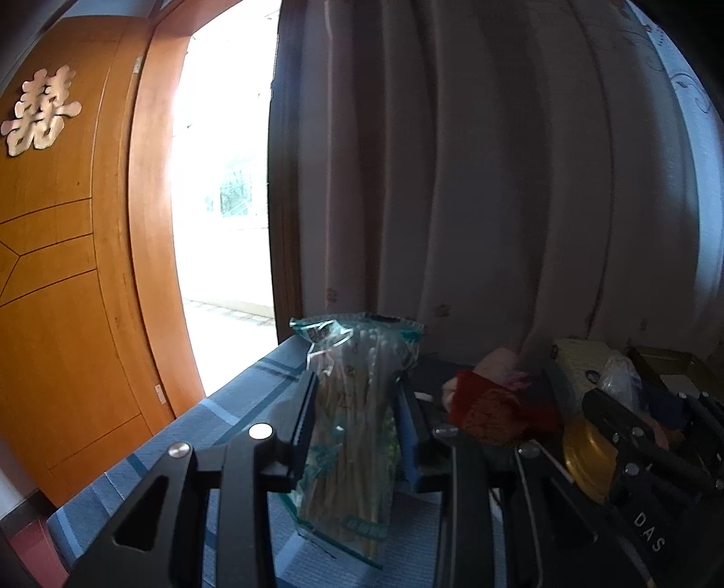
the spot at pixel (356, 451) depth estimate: 9.2 cm.
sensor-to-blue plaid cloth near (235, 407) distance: 25.0 cm.
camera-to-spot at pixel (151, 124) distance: 66.4 cm.
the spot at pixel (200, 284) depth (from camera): 280.0 cm.
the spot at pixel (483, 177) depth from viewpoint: 23.5 cm.
